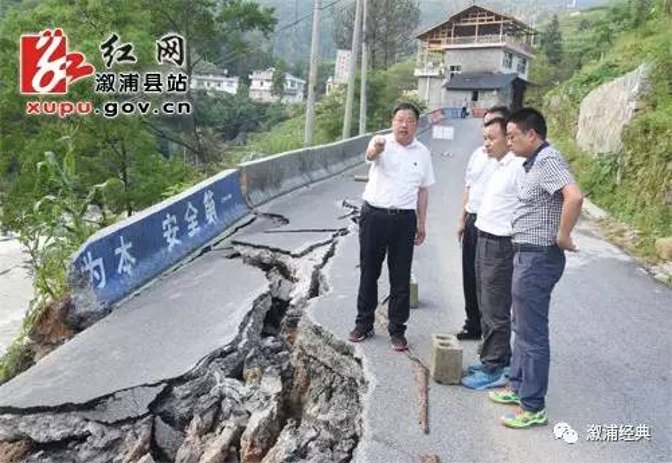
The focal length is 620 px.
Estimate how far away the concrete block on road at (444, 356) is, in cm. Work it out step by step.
Opposite edges: (446, 334), (446, 385)
True span ~ 34.5 cm
Span in the image = 385 - 334 = 51 px
Distance from the camera = focal length * true span / span in the image = 620 * 34.5 / 51 = 419.4 cm
